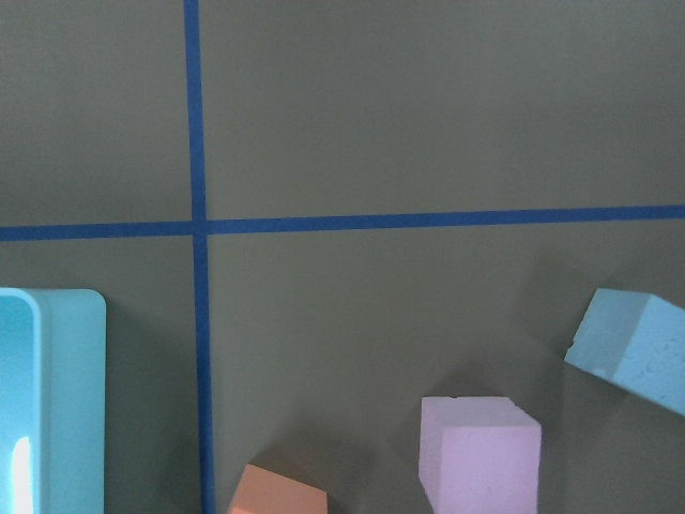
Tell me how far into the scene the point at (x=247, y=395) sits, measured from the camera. about 14.2 inches
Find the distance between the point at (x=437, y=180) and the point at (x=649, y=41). about 7.5 inches
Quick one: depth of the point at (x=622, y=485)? about 14.8 inches
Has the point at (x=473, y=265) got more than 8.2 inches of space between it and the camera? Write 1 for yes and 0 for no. 1
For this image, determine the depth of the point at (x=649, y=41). about 14.5 inches
